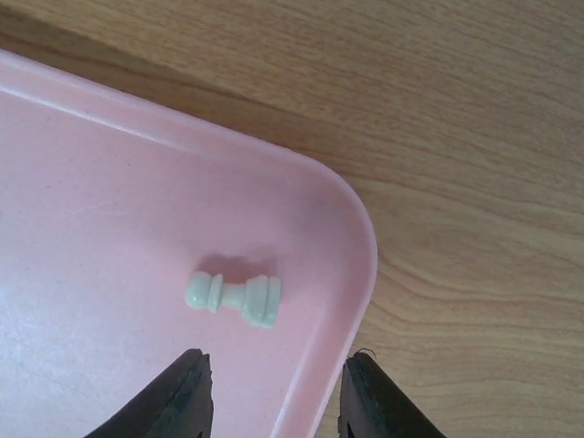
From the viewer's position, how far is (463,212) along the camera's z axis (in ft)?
0.470

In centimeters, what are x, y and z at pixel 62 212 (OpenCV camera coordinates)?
(-6.6, -0.2, 11.4)

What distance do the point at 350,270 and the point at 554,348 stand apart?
0.323 ft

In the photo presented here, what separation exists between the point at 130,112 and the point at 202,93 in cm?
2.2

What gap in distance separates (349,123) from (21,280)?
0.356ft

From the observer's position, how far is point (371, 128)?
0.427 ft

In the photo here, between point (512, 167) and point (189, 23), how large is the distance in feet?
0.374

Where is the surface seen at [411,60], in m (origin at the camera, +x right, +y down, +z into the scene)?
(0.037, -0.049, 0.128)

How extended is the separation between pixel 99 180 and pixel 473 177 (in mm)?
119

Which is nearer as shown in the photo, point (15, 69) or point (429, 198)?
point (15, 69)

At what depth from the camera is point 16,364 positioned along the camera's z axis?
0.120m

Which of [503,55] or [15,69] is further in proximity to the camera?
[503,55]

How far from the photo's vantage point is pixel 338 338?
0.133 meters

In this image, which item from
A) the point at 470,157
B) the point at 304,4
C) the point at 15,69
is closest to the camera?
the point at 15,69

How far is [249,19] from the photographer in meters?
0.116

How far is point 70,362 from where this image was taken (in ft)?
0.406

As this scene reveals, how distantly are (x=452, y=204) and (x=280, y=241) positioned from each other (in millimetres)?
61

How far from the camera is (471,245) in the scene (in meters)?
0.147

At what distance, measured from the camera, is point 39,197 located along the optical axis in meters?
0.112

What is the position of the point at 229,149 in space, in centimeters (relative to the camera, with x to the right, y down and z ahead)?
(-1.8, -2.0, 11.6)

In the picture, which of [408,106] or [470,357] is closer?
[408,106]

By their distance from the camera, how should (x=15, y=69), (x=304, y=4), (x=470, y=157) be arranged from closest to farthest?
1. (x=15, y=69)
2. (x=304, y=4)
3. (x=470, y=157)

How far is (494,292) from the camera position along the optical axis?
0.153m
